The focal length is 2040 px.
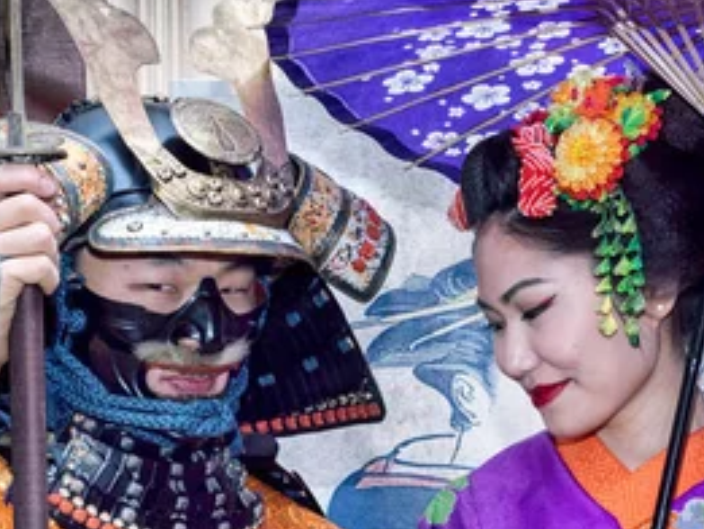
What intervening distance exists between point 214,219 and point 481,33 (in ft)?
1.68

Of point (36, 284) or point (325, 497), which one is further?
point (325, 497)

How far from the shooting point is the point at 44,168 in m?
2.64

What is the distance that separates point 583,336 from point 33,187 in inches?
33.4

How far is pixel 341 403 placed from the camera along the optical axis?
3.07 meters

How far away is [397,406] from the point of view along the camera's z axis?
126 inches

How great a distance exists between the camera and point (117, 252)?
275 centimetres

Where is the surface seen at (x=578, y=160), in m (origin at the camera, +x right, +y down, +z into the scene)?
(0.32, -0.15, 2.85)

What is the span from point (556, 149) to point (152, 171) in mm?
581

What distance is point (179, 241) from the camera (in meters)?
2.74

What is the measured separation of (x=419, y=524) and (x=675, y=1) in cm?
90

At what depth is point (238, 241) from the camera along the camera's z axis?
275 cm

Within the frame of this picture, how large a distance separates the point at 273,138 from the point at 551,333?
1.60 ft

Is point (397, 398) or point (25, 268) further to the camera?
point (397, 398)

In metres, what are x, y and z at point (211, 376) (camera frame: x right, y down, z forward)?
(-0.19, 0.15, 2.83)

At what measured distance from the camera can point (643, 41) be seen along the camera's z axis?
113 inches

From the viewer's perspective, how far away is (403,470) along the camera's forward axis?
319 centimetres

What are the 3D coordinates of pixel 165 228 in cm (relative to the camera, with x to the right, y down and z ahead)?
(-25, -5, 274)

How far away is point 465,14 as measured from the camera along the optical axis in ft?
9.61

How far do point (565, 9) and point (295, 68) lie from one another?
0.40 m
